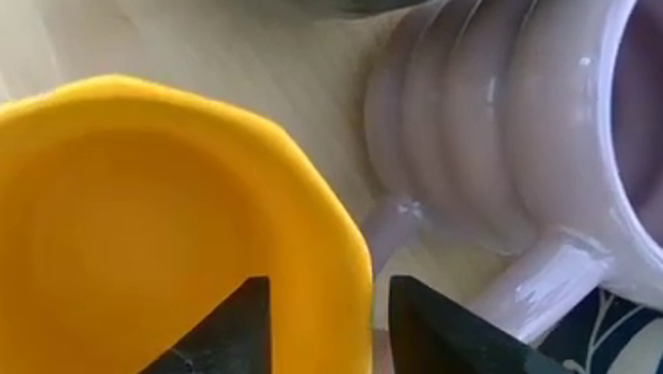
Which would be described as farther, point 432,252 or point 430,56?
point 432,252

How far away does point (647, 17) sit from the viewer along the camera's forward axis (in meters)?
0.16

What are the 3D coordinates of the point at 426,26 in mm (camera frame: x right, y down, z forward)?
(26, -44, 164)

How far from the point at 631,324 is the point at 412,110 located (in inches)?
3.17

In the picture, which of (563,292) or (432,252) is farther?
(432,252)

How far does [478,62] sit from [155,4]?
106mm

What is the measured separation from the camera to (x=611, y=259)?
11.0 centimetres

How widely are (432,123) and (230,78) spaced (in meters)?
0.07

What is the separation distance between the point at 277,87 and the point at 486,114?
3.48 inches

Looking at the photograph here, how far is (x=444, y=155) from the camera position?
14.7 centimetres

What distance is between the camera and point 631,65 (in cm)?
17.5

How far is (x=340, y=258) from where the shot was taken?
0.347 feet

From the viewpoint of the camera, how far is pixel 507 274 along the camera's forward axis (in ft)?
0.37

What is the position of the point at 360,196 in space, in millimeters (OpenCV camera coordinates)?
(10, 4, 210)

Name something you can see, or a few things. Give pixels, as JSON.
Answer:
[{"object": "orange mug", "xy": [70, 267]}]

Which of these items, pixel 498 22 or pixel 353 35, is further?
pixel 353 35

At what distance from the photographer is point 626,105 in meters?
0.18

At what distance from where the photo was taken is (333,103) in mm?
203
